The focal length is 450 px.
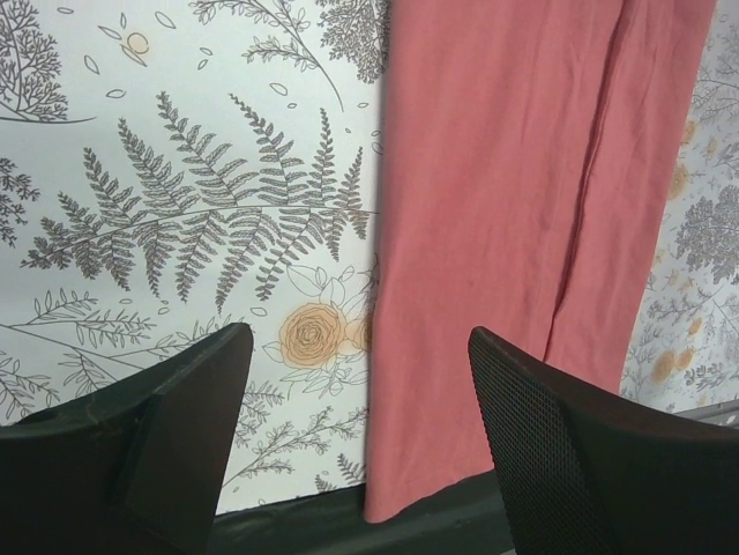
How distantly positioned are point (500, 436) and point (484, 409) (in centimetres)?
1.6

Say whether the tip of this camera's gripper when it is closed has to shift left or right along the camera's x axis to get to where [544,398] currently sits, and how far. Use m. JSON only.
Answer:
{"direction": "right", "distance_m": 0.037}

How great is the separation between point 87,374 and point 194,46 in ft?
0.50

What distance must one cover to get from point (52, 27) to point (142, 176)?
0.06m

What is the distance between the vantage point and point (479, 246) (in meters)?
0.29

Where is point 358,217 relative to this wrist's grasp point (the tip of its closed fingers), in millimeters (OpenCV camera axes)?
(0, -52, 96)

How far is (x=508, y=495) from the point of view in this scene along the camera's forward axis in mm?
109

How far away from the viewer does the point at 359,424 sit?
294mm

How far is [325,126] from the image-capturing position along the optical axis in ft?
0.72

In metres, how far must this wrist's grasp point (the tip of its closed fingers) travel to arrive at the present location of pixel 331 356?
0.12

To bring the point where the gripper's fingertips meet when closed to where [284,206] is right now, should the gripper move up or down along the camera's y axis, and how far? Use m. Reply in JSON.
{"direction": "up", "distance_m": 0.055}

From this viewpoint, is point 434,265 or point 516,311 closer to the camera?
point 434,265

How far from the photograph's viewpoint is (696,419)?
55.5 cm

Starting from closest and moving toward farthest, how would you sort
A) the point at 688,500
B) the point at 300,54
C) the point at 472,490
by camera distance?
1. the point at 688,500
2. the point at 300,54
3. the point at 472,490

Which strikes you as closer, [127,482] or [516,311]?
[127,482]

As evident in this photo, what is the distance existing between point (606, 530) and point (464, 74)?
0.23 metres

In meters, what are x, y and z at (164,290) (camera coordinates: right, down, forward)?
(-0.091, 0.004, 0.210)

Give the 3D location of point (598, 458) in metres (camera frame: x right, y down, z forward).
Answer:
(0.036, 0.027, 0.068)

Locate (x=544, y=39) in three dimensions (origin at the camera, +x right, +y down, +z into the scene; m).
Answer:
(0.108, -0.142, 0.263)

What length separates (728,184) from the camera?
413 millimetres

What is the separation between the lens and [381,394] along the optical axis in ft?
0.94

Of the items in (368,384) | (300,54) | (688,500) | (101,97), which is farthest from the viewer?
(368,384)

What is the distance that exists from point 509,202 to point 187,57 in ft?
0.66

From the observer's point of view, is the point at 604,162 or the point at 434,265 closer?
the point at 434,265

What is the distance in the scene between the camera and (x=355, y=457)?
0.990ft

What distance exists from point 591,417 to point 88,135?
196 millimetres

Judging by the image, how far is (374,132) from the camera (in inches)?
9.21
